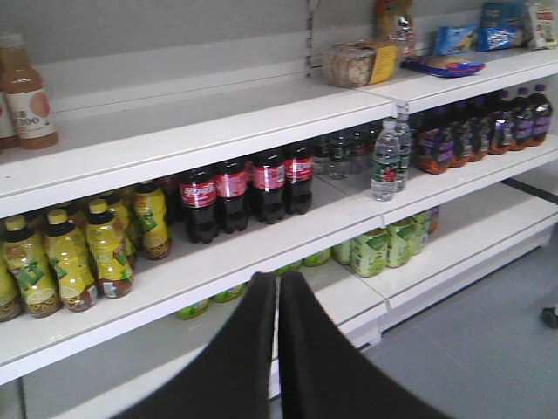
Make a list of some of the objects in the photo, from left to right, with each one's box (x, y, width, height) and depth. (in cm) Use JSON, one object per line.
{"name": "yellow mustard bottle", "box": [3, 215, 57, 103], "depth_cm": 75.8}
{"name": "yellow mustard bottle", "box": [44, 209, 54, 104], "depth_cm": 77.1}
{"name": "yellow mustard bottle", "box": [86, 199, 47, 100], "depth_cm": 79.8}
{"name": "yellow mustard bottle", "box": [134, 181, 38, 79], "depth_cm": 89.9}
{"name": "dark soda bottle", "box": [154, 174, 30, 51], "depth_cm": 98.1}
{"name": "dark soda bottle", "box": [180, 166, 39, 78], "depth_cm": 95.2}
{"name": "dark soda bottle", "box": [214, 157, 34, 77], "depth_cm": 97.9}
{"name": "dark soda bottle", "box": [252, 148, 33, 75], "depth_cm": 100.8}
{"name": "dark soda bottle", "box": [282, 140, 31, 74], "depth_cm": 104.5}
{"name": "clear water bottle", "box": [313, 134, 17, 41], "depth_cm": 129.8}
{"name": "clear water bottle", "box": [329, 131, 22, 49], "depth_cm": 126.2}
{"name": "clear water bottle", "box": [371, 118, 28, 84], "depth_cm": 111.7}
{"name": "clear water bottle", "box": [395, 112, 17, 80], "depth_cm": 110.0}
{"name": "dark juice bottle", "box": [416, 106, 37, 68], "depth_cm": 126.6}
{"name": "blue snack bag", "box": [433, 24, 44, 31], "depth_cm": 138.6}
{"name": "dark soda bottle", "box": [446, 100, 27, 68], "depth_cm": 128.9}
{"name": "dark soda bottle", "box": [466, 96, 27, 66], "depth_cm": 132.1}
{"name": "dark soda bottle", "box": [489, 90, 25, 65], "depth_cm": 139.7}
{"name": "dark soda bottle", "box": [510, 87, 24, 64], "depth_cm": 139.0}
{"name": "dark soda bottle", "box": [527, 84, 26, 62], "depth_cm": 141.1}

